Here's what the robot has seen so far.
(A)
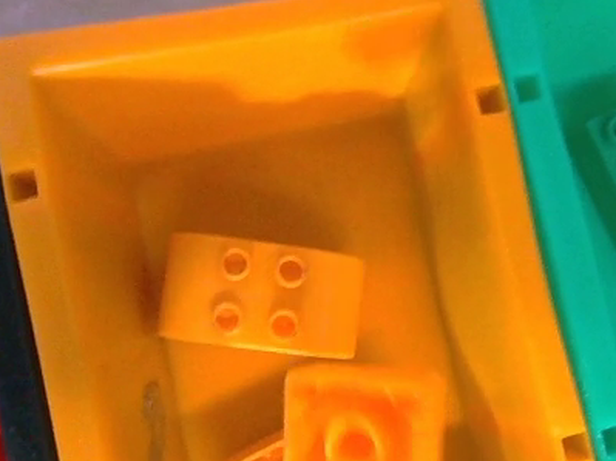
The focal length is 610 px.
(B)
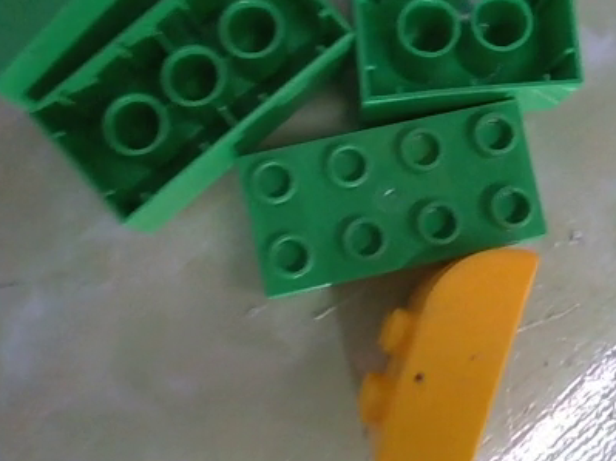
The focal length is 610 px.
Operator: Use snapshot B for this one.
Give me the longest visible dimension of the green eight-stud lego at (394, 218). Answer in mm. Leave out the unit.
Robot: 62
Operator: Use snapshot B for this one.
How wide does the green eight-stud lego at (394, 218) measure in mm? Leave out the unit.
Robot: 31
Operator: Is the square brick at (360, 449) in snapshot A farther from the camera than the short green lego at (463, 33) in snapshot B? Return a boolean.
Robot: True
